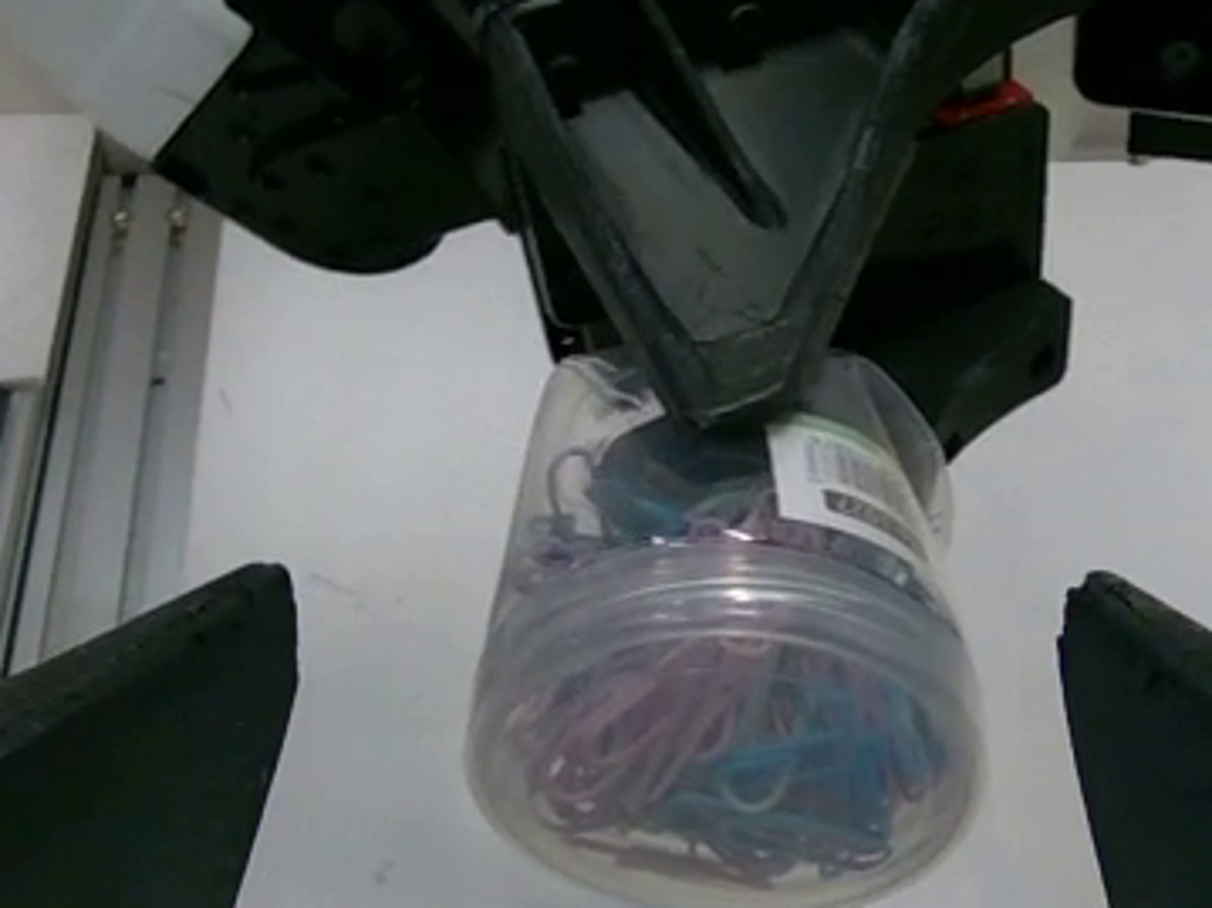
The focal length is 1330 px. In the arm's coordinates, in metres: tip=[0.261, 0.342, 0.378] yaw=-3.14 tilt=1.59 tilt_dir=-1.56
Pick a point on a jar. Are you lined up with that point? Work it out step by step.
Jar: pixel (730, 680)
Where the gripper would land, going straight down: (673, 599)
Error right in the image: about 0.006 m
Error up in the image: about -0.013 m
Image right, in the arm's axes = (cos(yaw), sin(yaw)) = (cos(-3.14), sin(-3.14)) = (-1.000, -0.002)
Image up, in the arm's axes = (-sin(yaw), cos(yaw)) = (0.002, -1.000)
Move = error right * image right + error up * image up = 0.006 * (-1.000, -0.002) + (-0.013) * (0.002, -1.000) = (-0.006, 0.013) m
Target = tip + move = (0.261, 0.342) + (-0.006, 0.013) = (0.255, 0.355) m
Distance to move = sqrt((-0.006)^2 + 0.013^2) = 0.014 m
Lined up (within 0.02 m)? 0.014 < 0.02, so yes
